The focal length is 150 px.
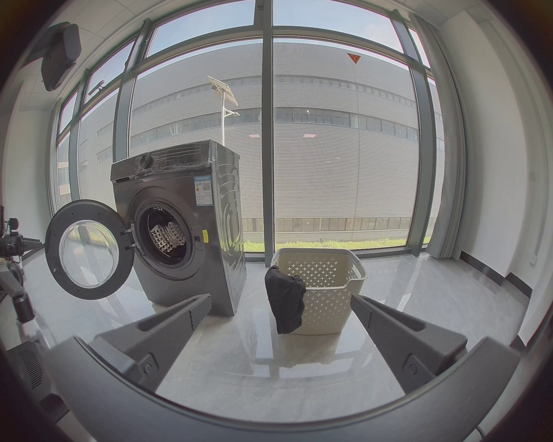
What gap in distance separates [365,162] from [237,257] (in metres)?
1.18

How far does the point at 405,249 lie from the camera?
1247mm

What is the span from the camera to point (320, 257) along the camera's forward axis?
28.81 inches

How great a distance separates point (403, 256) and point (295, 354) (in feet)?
4.56

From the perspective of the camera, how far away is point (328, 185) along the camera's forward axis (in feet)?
3.62

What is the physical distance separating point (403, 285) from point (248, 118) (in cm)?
169.3

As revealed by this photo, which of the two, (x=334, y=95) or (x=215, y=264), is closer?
(x=215, y=264)

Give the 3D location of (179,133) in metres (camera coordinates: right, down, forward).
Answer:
(-0.832, -0.738, 1.018)

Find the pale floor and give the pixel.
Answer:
(242, 369)

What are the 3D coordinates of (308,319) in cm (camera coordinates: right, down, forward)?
(13.0, 42.4, 56.0)

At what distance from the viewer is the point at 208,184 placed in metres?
0.50

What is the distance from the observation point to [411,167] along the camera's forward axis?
3.477 ft

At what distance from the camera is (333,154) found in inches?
40.88

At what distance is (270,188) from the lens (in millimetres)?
1008

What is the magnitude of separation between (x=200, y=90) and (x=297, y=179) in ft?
3.75

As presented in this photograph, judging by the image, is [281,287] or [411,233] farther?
[411,233]

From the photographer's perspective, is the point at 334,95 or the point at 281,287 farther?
the point at 334,95

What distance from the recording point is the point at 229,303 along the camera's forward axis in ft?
2.16
